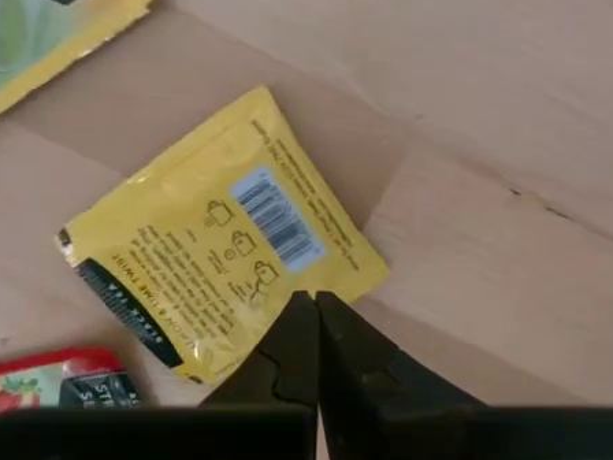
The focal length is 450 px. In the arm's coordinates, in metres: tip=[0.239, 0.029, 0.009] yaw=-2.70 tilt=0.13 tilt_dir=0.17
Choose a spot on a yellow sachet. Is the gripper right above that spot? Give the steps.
Yellow sachet: at (220, 232)
Spot straight below the gripper: (324, 281)
Gap right in the image ≈ -0.029 m
Gap up in the image ≈ 0.014 m
Image right, in the arm's axes = (cos(yaw), sin(yaw)) = (cos(-2.70), sin(-2.70)) = (-0.904, -0.427)
Image up, in the arm's axes = (-sin(yaw), cos(yaw)) = (0.427, -0.904)
Move = gap right × image right + gap up × image up = -0.029 × (-0.904, -0.427) + 0.014 × (0.427, -0.904) = (0.032, 0.000) m
New position = tip + move = (0.239, 0.029) + (0.032, 0.000) = (0.271, 0.029) m
Distance to move = √(0.032² + 0.000²) = 0.032 m
Lined up (within 0.02 m)? 0.032 ≥ 0.02, so no
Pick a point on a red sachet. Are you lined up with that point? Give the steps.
Red sachet: at (71, 377)
Spot straight below the gripper: (324, 281)
Gap right in the image ≈ -0.081 m
Gap up in the image ≈ -0.038 m
Image right, in the arm's axes = (cos(yaw), sin(yaw)) = (cos(-2.70), sin(-2.70)) = (-0.904, -0.427)
Image up, in the arm's axes = (-sin(yaw), cos(yaw)) = (0.427, -0.904)
Move = gap right × image right + gap up × image up = -0.081 × (-0.904, -0.427) + (-0.038) × (0.427, -0.904) = (0.057, 0.069) m
New position = tip + move = (0.239, 0.029) + (0.057, 0.069) = (0.296, 0.098) m
Distance to move = √(0.057² + 0.069²) = 0.089 m
Lined up (within 0.02 m)? 0.089 ≥ 0.02, so no
